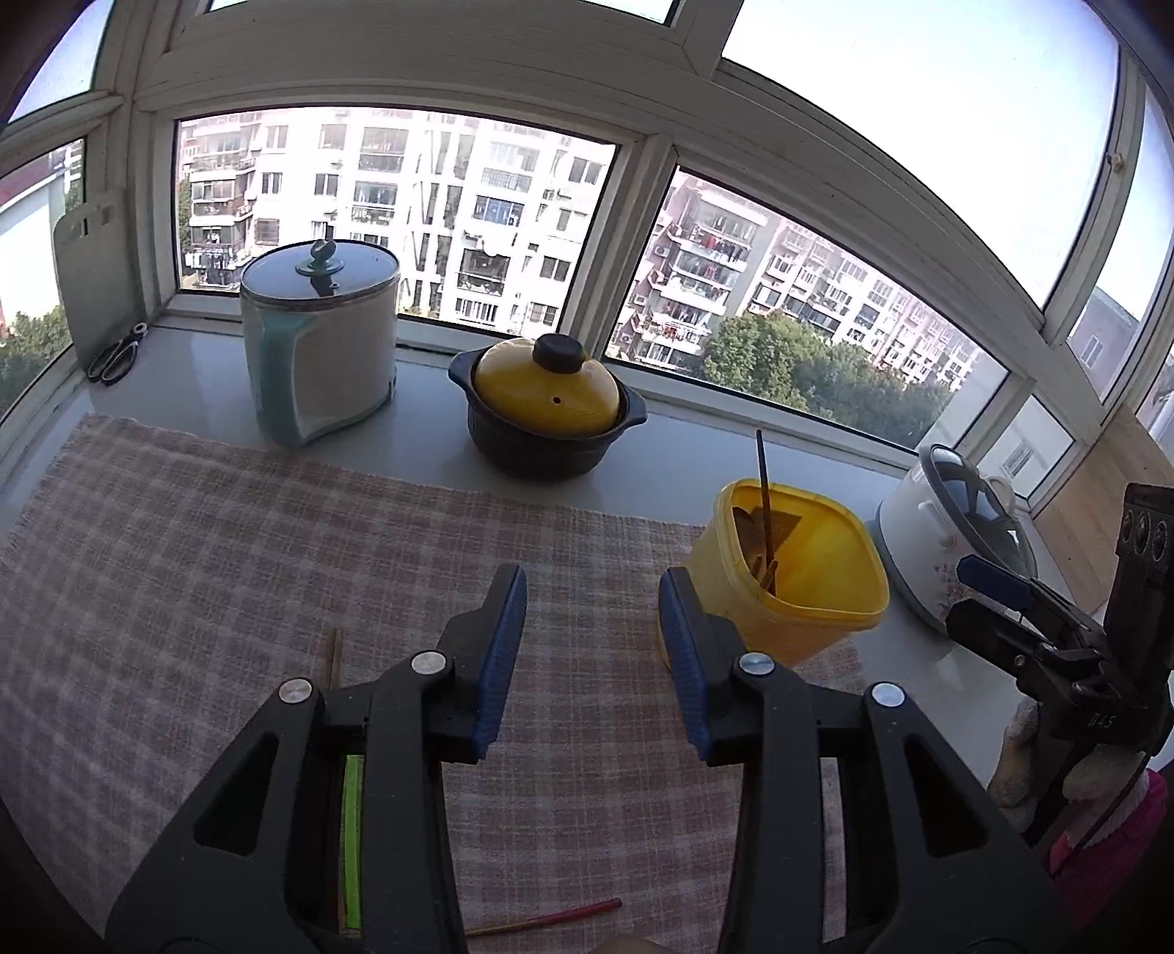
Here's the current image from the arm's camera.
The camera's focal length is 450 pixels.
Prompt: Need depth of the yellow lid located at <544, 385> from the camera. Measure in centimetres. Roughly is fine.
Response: It's 40 centimetres away.

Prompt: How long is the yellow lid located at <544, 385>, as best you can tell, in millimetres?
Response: 142 millimetres or so.

